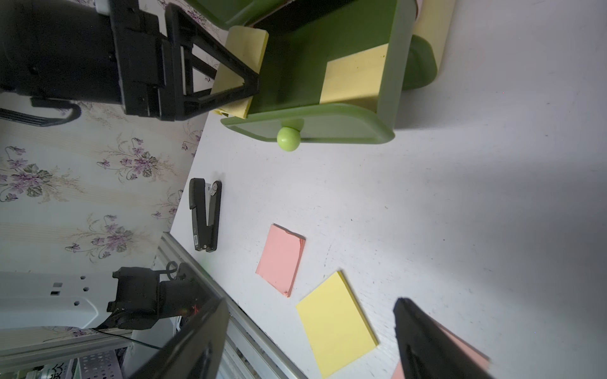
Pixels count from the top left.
If this photo were converted to a disparity image with closer points shown lighter, which would be darker, the black stapler at (205, 232) or the yellow sticky note at (338, 330)?
A) the black stapler
B) the yellow sticky note
A
Suppose the image is rotated 180 degrees. Which of the yellow sticky note at (338, 330) or the pink note at (279, 262) would end up nearer the top edge?
A) the pink note
B) the yellow sticky note
B
If the photo were flipped vertically, which side would the black stapler at (205, 232) be on, right or left?
A) left
B) right
A
If the yellow sticky note at (338, 330) were moved to the other side of the black stapler at (205, 232), which way would it travel in the picture, right or left?
A) right
B) left
B
